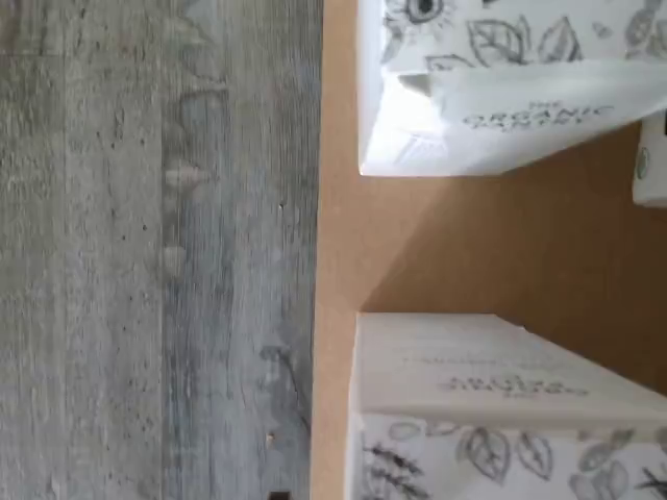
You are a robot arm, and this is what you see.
Operator: Compared with the point at x=625, y=196, is the point at x=430, y=154 closer to the camera?
A: Yes
B: No
Robot: A: Yes
Operator: Compared with the point at x=632, y=263, is the point at x=226, y=471 closer to the camera?
A: No
B: Yes
Robot: A: No
Operator: Compared with the point at x=212, y=63, is the point at x=340, y=320 closer to the camera?
A: Yes
B: No
Robot: A: Yes
Operator: Work out how far the point at x=523, y=43 is from the camera's viewpoint.
A: 28 millimeters
B: 55 millimeters
C: 14 millimeters
D: 108 millimeters
Robot: D: 108 millimeters
Operator: Measure how far the point at x=340, y=320 and the point at x=212, y=63 are from each other.
A: 120 millimeters
B: 244 millimeters
C: 171 millimeters
D: 349 millimeters
Robot: C: 171 millimeters
Operator: Roughly how far is the point at x=430, y=154 from the point at x=632, y=263 in the actual scene?
A: 444 millimeters
B: 253 millimeters
C: 777 millimeters
D: 145 millimeters
Robot: D: 145 millimeters
